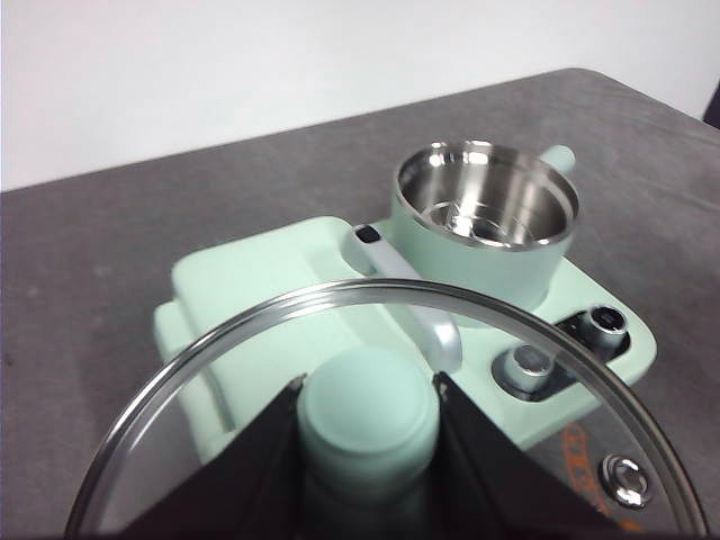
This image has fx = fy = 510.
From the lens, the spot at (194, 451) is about 31 cm away.
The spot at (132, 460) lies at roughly 15 cm from the camera.
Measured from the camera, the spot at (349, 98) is 80 cm away.
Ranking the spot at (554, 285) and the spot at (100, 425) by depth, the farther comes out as the spot at (554, 285).
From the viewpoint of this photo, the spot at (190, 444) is 31 cm away.
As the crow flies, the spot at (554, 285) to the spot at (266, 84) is 48 cm.
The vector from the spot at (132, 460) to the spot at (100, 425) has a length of 31 cm.
